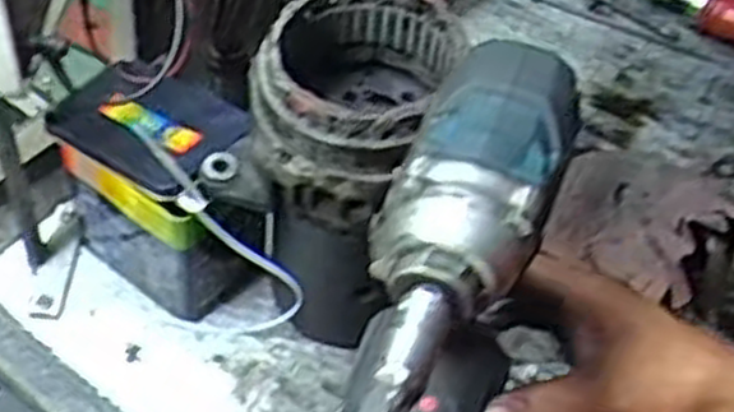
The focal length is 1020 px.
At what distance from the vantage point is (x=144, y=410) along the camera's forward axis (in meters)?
0.699

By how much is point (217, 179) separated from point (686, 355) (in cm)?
29.5

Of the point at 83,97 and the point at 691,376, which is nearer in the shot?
the point at 691,376

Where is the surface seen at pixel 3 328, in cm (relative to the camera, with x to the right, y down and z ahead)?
(-27.3, 9.2, 73.8)

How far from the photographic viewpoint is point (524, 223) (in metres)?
0.403

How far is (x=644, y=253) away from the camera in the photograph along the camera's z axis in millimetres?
768

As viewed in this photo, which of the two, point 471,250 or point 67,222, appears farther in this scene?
point 67,222

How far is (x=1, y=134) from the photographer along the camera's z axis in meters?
0.669

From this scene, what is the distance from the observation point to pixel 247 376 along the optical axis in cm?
72.3

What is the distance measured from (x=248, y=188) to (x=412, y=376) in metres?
0.303

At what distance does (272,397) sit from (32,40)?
30.8 cm

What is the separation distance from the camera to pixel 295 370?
73.2 cm

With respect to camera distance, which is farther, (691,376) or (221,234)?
(221,234)

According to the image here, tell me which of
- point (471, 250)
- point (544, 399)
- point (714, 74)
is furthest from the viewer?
point (714, 74)

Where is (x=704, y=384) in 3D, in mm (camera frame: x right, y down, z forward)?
(155, 84, 505)

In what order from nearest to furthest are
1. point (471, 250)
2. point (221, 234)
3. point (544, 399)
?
point (471, 250), point (544, 399), point (221, 234)

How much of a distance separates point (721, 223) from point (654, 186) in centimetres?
5.8

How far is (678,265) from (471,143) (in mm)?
379

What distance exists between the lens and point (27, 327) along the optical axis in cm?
73.9

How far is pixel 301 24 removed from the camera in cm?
63.8

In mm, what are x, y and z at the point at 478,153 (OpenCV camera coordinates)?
(43, -20, 415)

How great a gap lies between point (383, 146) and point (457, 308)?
19.9 cm

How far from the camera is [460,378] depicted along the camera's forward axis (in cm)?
53.1
